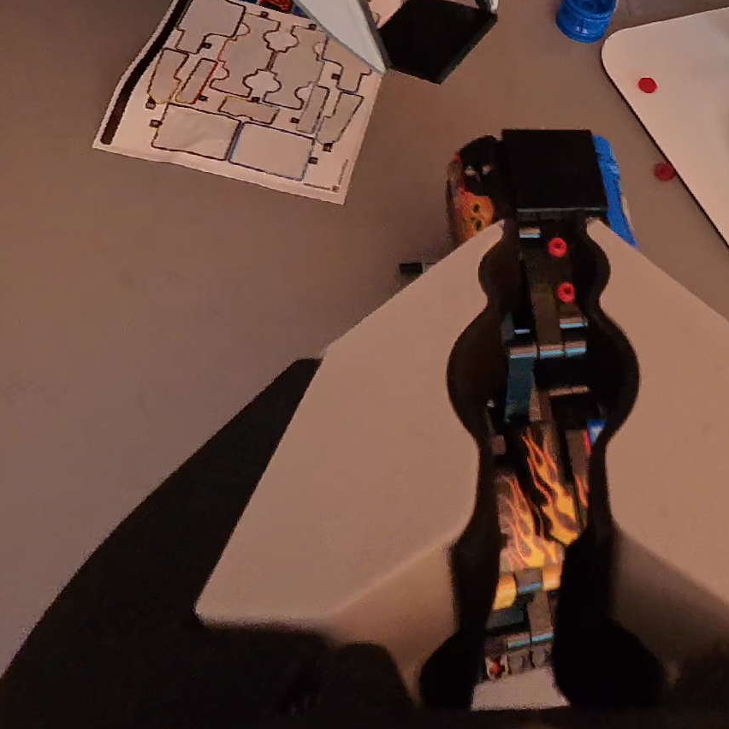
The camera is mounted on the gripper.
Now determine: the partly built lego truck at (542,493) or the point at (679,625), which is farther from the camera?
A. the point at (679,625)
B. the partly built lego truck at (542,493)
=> B. the partly built lego truck at (542,493)
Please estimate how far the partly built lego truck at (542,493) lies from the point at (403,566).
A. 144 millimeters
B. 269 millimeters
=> A. 144 millimeters
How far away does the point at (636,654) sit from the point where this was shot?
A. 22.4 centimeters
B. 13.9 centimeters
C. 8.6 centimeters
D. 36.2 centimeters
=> A. 22.4 centimeters
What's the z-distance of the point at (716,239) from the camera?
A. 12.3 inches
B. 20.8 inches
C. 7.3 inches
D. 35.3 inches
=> A. 12.3 inches
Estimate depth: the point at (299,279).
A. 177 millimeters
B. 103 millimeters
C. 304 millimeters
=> C. 304 millimeters
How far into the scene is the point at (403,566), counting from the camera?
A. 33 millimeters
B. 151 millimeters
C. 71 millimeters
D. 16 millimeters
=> C. 71 millimeters
